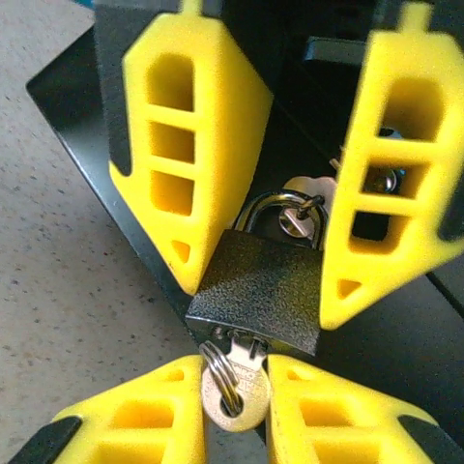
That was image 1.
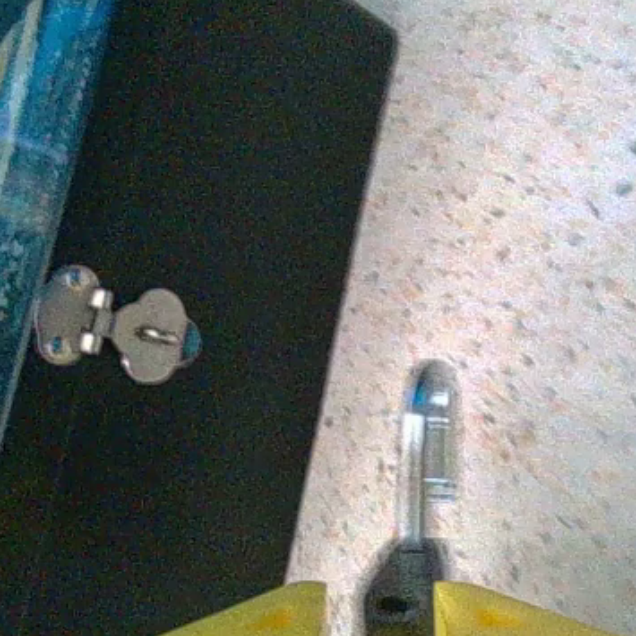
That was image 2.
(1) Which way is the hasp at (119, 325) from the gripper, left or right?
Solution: Left
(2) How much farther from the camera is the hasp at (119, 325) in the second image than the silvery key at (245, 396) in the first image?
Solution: 8.3 cm
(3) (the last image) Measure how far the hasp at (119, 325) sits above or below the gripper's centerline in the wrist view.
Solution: 0.7 cm up
